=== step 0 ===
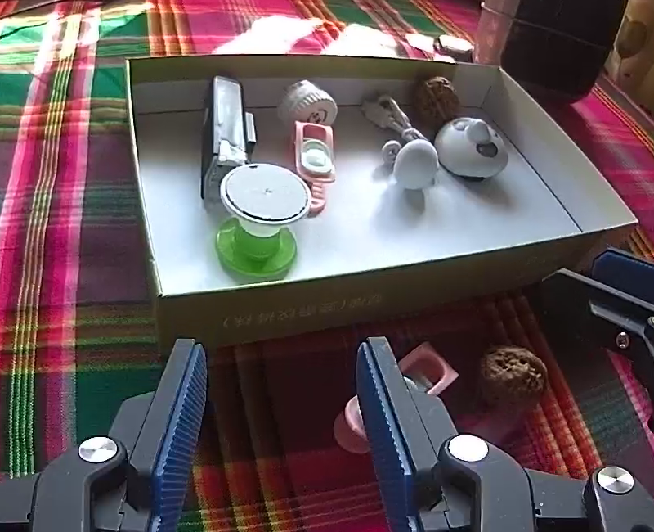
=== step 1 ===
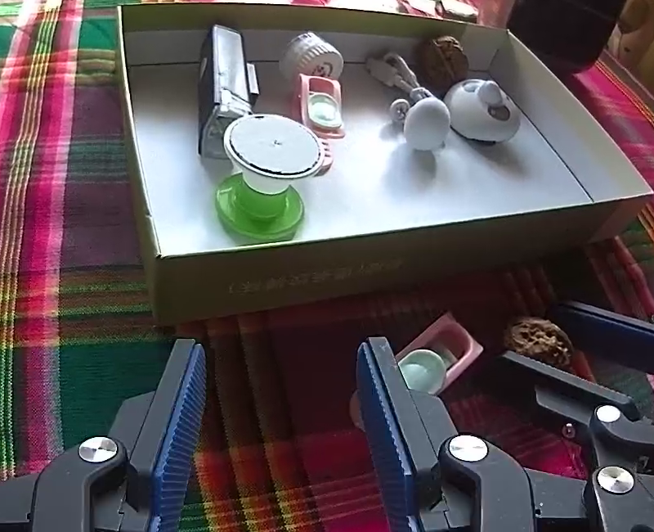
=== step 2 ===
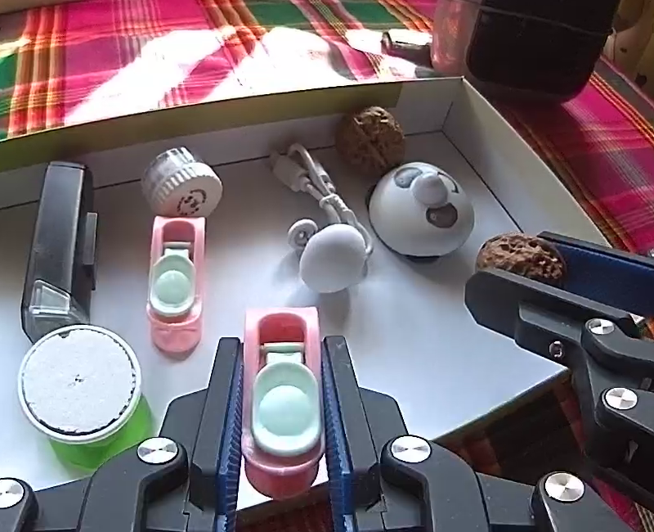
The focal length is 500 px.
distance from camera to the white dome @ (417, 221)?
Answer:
195 millimeters
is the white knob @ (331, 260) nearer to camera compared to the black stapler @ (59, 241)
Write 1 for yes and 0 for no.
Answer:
0
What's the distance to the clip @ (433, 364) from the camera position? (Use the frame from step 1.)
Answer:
144 millimeters
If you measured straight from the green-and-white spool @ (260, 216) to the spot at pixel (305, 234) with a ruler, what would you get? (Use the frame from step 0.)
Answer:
48 millimeters
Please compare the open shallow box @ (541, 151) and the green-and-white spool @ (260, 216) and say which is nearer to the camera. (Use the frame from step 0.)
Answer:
the green-and-white spool
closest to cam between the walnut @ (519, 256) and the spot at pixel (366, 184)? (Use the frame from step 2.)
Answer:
the walnut @ (519, 256)
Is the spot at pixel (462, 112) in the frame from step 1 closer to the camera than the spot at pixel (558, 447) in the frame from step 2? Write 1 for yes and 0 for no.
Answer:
0
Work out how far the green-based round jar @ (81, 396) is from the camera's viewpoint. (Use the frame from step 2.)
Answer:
113 millimeters
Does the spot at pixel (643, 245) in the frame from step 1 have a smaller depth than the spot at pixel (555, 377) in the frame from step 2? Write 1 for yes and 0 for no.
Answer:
0
